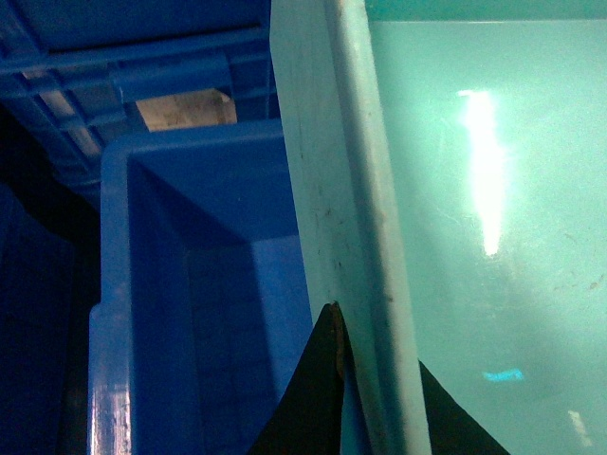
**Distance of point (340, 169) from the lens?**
6.9 centimeters

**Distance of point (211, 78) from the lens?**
35.3 centimeters

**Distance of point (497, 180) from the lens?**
16.9 centimeters

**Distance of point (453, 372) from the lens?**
15.1 centimeters

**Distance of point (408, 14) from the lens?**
15.9 centimeters

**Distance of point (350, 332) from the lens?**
8.0 centimeters

